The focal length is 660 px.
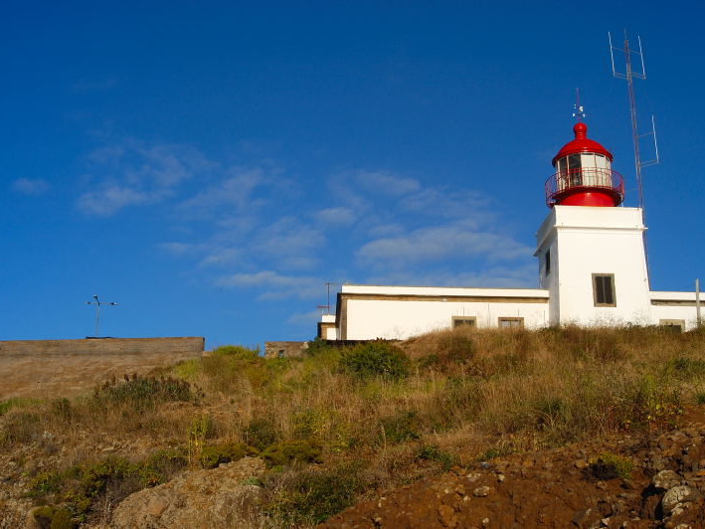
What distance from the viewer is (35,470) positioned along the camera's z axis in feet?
34.1

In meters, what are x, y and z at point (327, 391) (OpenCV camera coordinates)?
(-0.50, 2.54, 13.34)

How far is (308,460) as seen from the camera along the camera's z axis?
30.5 feet

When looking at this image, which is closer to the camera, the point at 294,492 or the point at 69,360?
the point at 294,492

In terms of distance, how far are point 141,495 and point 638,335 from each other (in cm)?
1525

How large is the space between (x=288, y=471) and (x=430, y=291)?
53.9 feet

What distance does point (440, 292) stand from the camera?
24.5 m

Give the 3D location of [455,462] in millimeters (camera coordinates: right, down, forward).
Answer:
(1251, 2399, 8022)

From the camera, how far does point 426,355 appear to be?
19221 mm

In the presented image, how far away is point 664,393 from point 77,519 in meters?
7.76

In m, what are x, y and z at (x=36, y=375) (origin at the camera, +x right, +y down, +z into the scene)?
(-9.39, 3.30, 19.89)

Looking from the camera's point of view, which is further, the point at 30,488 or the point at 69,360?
the point at 69,360

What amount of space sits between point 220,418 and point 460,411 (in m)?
4.42

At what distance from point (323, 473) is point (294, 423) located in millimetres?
2854

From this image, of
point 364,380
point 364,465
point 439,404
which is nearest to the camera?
point 364,465

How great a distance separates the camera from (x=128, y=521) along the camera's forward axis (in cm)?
820

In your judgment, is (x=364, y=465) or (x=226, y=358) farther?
(x=226, y=358)

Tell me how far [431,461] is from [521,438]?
121 centimetres

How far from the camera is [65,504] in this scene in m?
9.05

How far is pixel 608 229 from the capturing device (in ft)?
77.1

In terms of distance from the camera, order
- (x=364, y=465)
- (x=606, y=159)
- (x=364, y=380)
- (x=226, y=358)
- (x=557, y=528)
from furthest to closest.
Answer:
(x=606, y=159) → (x=226, y=358) → (x=364, y=380) → (x=364, y=465) → (x=557, y=528)

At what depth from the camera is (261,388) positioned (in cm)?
1541

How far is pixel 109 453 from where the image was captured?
10854 mm
